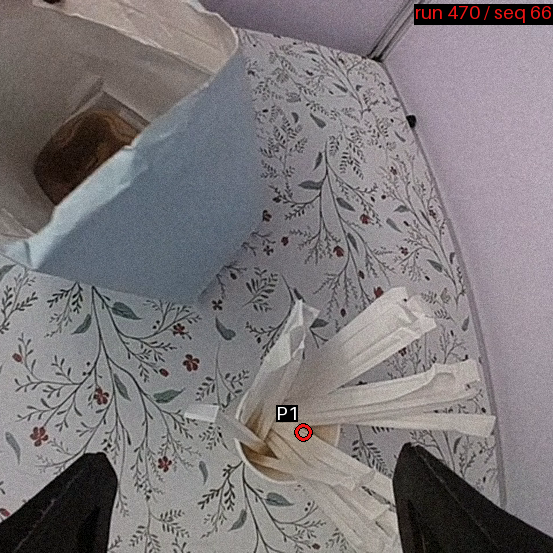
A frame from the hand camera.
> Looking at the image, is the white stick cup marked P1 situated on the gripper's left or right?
Right
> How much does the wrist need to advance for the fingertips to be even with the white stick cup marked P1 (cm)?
14.6 cm
